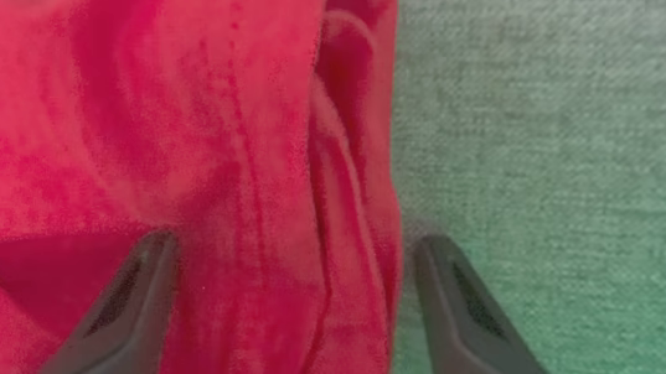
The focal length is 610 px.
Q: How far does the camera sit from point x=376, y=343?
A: Looks like 9.4 cm.
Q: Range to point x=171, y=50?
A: 8.5 cm from the camera.
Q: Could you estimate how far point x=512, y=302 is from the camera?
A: Close to 10.0 cm.
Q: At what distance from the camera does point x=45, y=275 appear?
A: Its depth is about 10.1 cm.
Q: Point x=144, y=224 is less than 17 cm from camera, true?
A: Yes
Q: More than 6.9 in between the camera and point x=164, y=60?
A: No
